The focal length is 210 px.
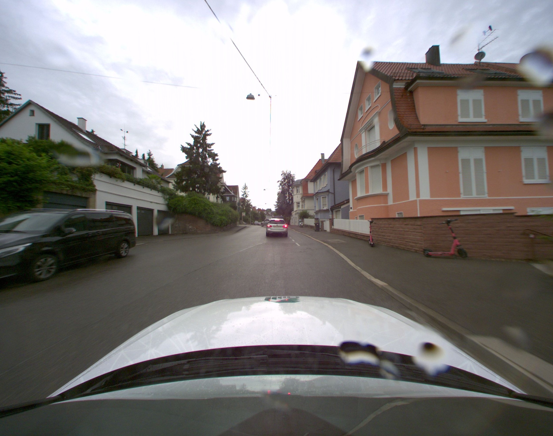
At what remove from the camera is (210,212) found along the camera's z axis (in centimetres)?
2255

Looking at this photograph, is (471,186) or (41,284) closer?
(41,284)

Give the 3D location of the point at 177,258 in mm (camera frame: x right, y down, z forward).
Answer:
(-3718, 1523, 8082)

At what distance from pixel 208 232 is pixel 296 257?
16322 millimetres

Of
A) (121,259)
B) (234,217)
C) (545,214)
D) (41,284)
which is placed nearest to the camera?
(545,214)

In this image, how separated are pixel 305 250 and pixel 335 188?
17874 mm

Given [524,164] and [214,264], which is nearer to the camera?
[214,264]

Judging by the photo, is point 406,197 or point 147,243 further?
point 147,243

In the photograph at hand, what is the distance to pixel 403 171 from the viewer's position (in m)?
11.8

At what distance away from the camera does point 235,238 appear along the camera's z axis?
15.8 metres

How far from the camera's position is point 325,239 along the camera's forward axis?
544 inches

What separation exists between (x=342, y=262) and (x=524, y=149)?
1268 centimetres

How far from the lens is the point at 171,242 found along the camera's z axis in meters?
14.3

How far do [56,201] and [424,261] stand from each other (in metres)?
16.2

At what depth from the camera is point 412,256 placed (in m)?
7.19

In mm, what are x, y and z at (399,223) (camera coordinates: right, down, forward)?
(5366, 220, 9196)

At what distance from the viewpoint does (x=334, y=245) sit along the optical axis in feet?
36.0

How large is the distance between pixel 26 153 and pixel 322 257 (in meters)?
12.6

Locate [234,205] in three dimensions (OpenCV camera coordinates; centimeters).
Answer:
(-1124, -333, 5676)

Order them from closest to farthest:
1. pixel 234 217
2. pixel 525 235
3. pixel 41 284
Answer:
pixel 41 284 < pixel 525 235 < pixel 234 217

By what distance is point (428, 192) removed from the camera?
10.8 m

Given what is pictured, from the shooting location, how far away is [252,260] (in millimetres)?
7561

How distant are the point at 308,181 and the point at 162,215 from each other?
27131 millimetres
